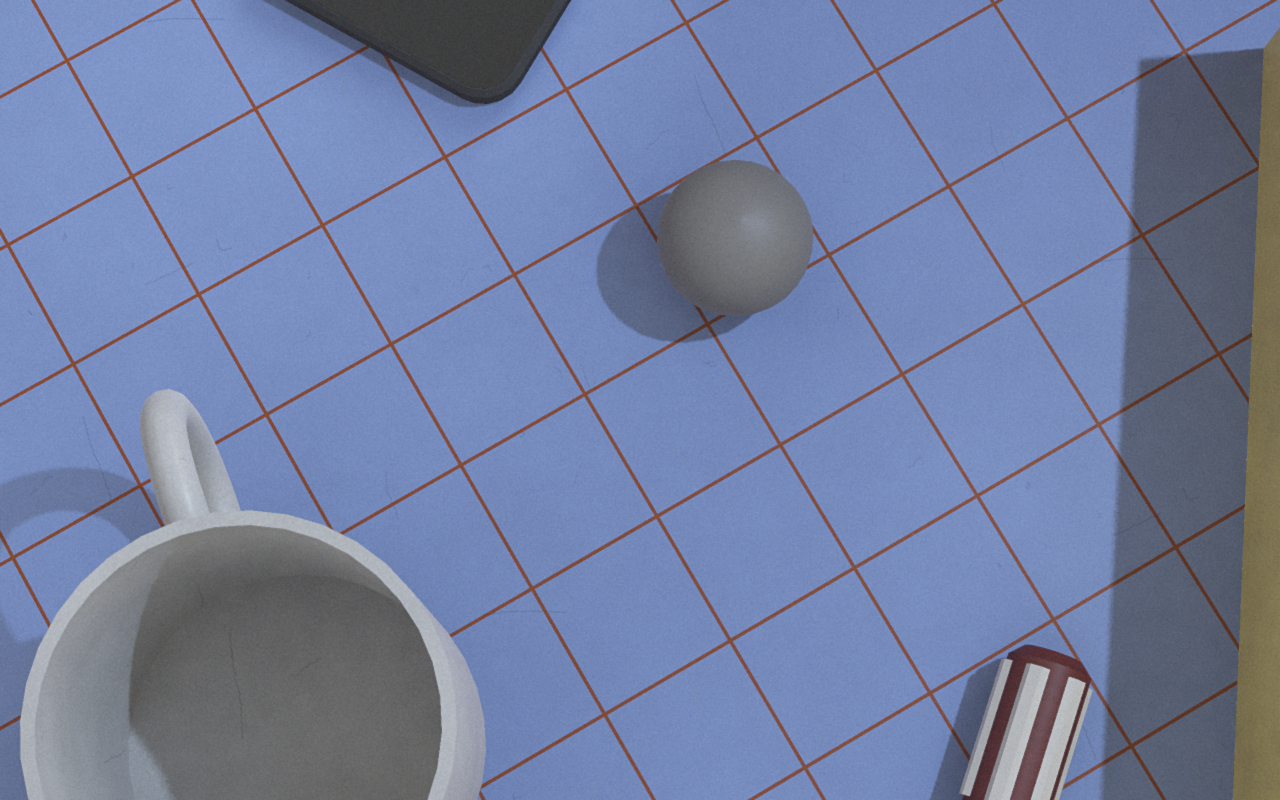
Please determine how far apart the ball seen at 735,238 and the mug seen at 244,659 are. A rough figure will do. approximately 16 cm
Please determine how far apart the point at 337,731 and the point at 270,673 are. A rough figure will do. approximately 2 cm
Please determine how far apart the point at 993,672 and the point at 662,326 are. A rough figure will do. approximately 12 cm
